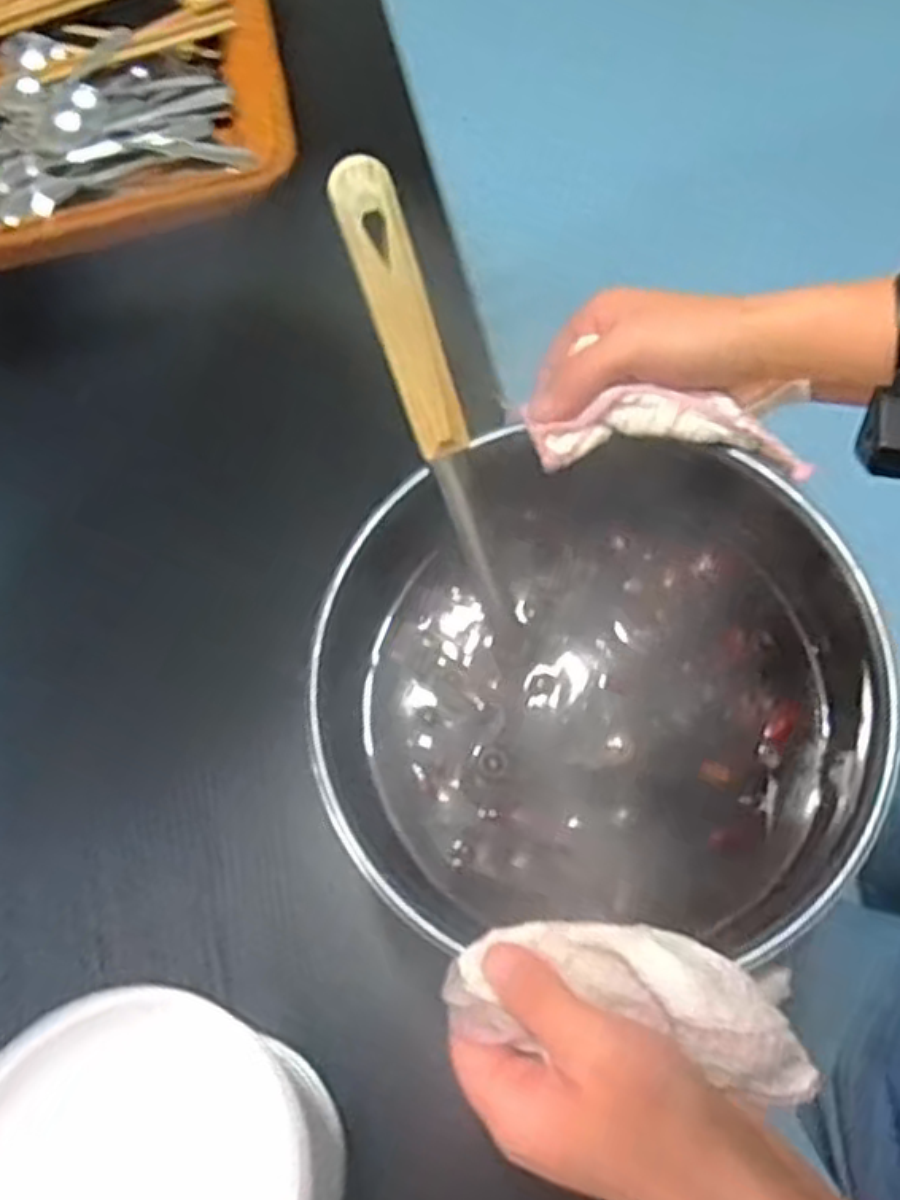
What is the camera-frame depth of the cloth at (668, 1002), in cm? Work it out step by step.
Opposite edges: (443, 984), (819, 1075)
Physical size across the view ≈ 13.5 cm
Apparent size = √((819 - 443)² + (1075 - 984)²) = 387 px
Focal length ≈ 1010 px
Depth = focal length · physical size / apparent size = 1010 · 13.5 / 387 = 35.2 cm
